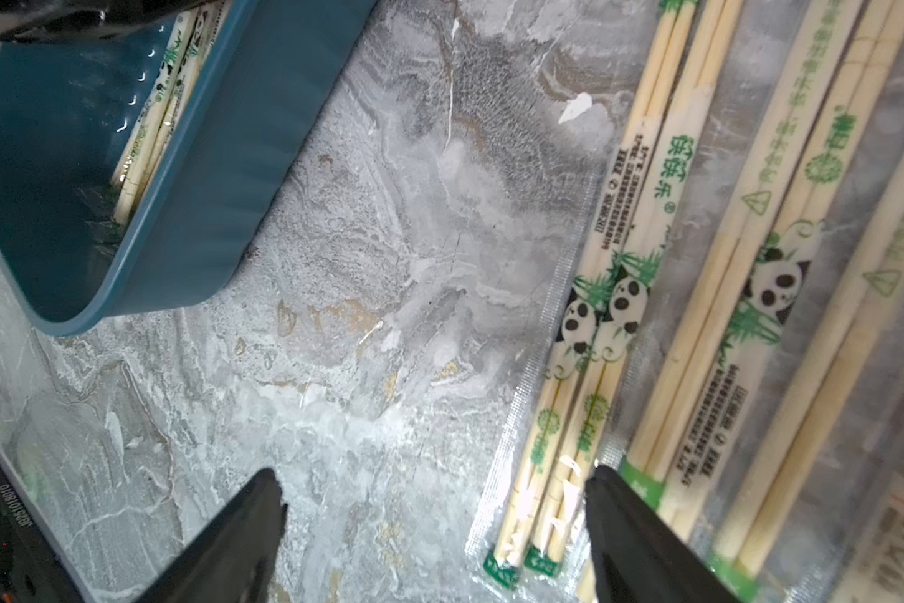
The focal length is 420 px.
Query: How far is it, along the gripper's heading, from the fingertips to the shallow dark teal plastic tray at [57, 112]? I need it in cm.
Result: 18.6
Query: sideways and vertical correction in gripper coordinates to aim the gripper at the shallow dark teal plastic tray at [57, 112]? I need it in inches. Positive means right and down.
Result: [-8.8, -1.9]
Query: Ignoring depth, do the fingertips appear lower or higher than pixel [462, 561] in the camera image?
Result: higher
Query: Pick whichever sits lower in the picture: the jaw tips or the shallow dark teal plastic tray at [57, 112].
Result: the jaw tips
